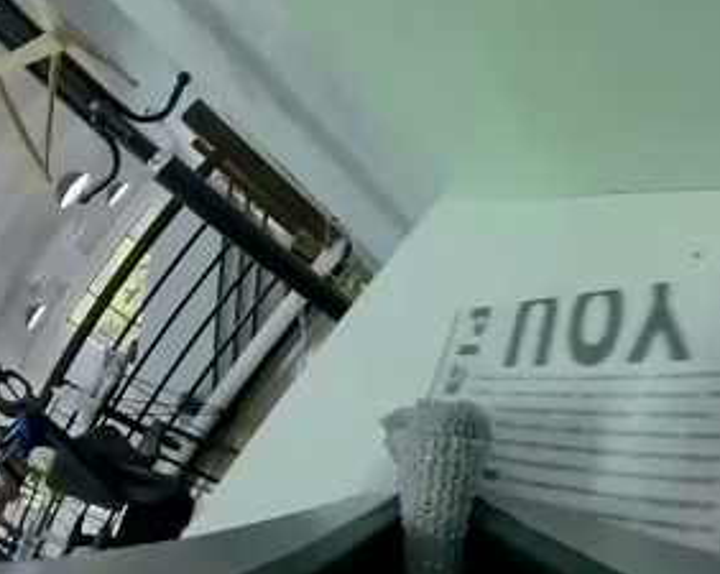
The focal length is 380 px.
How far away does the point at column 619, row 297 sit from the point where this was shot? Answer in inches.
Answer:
about 4.2 in
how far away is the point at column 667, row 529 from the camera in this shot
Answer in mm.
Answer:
about 59 mm
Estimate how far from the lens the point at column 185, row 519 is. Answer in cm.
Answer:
about 139.2 cm
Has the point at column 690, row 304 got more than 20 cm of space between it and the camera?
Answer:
no
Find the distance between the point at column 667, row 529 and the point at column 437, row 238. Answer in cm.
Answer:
about 24.5 cm
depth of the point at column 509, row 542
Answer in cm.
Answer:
about 6.8 cm
